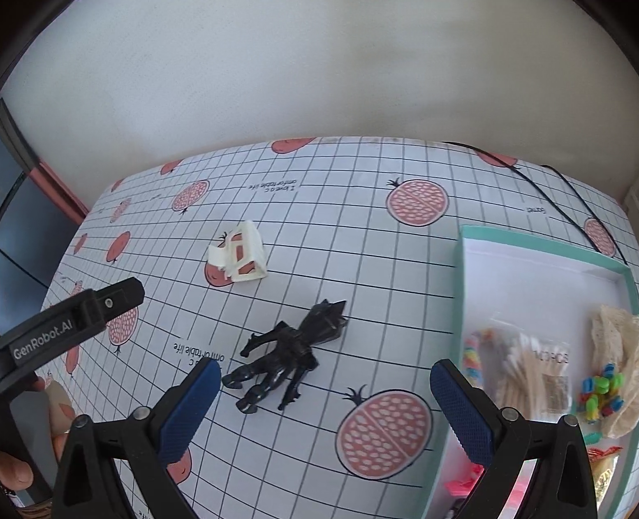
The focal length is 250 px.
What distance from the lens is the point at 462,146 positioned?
0.274m

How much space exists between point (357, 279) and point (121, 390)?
0.959ft

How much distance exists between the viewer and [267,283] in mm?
226

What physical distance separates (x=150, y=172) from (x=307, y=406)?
0.595 m

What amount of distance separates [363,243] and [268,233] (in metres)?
0.099

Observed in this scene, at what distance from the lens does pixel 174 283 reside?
256 millimetres

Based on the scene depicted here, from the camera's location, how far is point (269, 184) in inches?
12.10

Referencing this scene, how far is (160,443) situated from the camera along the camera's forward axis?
49mm

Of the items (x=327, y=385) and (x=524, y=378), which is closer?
(x=524, y=378)

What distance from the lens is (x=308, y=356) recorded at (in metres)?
0.158

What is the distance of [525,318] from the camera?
0.148 m

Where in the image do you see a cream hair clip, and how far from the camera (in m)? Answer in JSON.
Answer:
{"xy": [241, 257], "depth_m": 0.216}

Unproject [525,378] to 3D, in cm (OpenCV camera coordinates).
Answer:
(11.9, 6.4, 9.7)

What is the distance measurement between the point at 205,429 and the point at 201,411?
129 millimetres

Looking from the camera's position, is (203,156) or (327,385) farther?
(203,156)

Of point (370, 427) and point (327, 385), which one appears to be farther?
point (327, 385)

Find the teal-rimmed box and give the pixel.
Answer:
[459,283]

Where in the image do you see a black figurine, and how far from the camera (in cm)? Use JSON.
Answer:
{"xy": [290, 357], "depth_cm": 16.0}

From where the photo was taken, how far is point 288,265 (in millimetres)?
231

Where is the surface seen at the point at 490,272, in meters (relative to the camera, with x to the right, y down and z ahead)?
(0.143, 0.007, 0.176)

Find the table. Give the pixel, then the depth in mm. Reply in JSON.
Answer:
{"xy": [360, 251], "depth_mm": 221}
